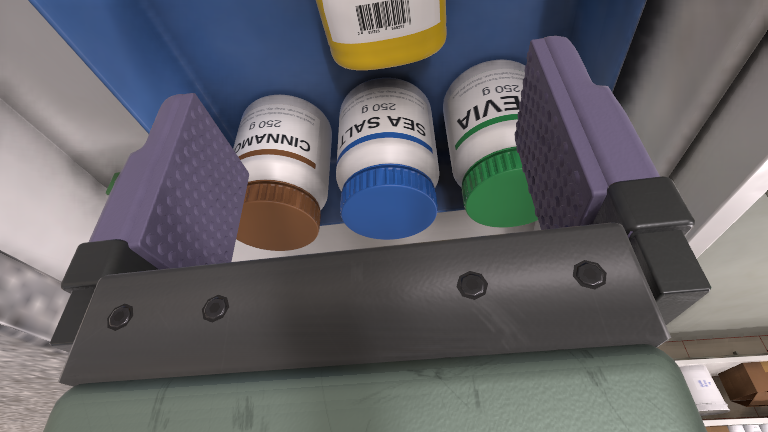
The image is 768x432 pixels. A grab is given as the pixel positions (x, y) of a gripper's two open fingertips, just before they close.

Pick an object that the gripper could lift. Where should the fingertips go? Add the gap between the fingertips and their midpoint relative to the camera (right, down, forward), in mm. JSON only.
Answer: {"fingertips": [[327, 180], [446, 178]], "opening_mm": 90, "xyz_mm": [2, -28, 305]}

